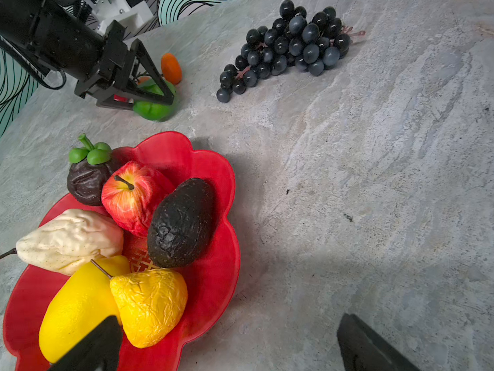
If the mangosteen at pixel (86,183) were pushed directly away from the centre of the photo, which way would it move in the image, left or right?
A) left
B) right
A
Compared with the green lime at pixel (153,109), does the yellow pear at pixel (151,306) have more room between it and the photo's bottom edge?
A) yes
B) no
B
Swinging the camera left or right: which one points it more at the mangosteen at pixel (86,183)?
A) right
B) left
B
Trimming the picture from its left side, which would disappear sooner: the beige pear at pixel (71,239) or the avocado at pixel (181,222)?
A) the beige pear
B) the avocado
A
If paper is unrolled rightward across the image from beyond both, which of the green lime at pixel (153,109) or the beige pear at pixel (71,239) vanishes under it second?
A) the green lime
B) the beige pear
A
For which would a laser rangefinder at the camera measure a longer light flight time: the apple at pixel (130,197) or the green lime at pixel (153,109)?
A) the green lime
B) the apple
A
